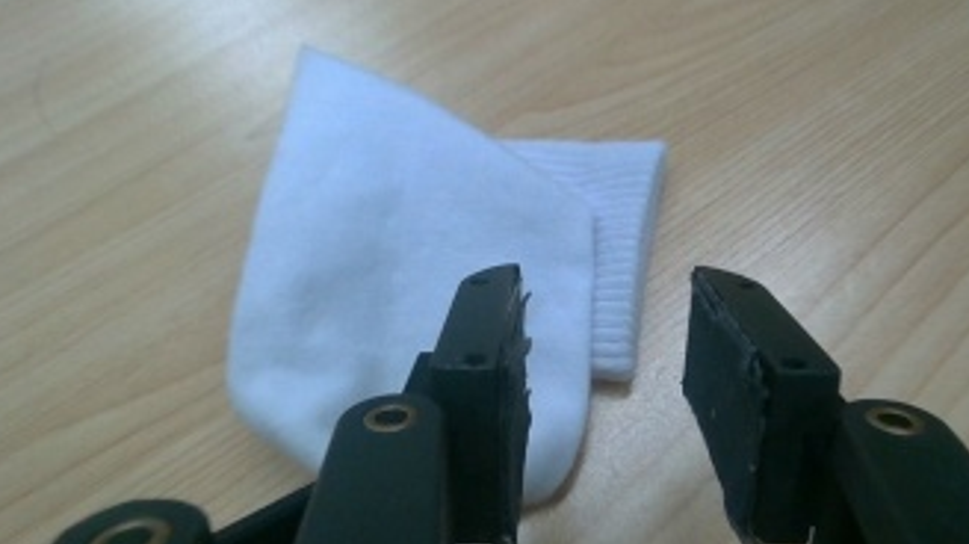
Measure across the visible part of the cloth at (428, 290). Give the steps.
Actual size ≈ 9.0 cm
Edge pixels: (252, 243), (634, 345)
Size in the image = sqrt((634 - 252)^2 + (345 - 243)^2) = 395 px
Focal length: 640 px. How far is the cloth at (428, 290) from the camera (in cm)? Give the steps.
Depth = focal length * actual size / size in the image = 640 * 9.0 / 395 = 14.6 cm
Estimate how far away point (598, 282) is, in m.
0.157
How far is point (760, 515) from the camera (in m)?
0.086
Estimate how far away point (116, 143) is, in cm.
20.3
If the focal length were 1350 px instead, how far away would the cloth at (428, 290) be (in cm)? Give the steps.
Depth = focal length * actual size / size in the image = 1350 * 9.0 / 395 = 30.8 cm
